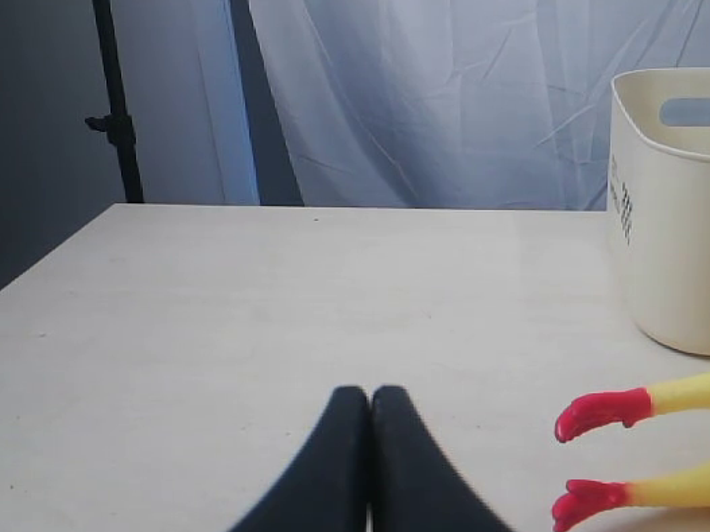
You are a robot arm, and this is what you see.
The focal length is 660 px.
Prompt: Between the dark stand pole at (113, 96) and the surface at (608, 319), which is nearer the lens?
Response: The surface at (608, 319).

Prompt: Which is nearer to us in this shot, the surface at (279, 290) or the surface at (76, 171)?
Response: The surface at (279, 290).

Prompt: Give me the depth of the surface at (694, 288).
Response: 16.7 inches.

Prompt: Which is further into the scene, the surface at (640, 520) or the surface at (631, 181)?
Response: The surface at (631, 181).

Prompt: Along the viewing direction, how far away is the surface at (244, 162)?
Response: 45.1 inches.

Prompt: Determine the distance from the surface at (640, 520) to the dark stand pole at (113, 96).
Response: 28.5 inches.

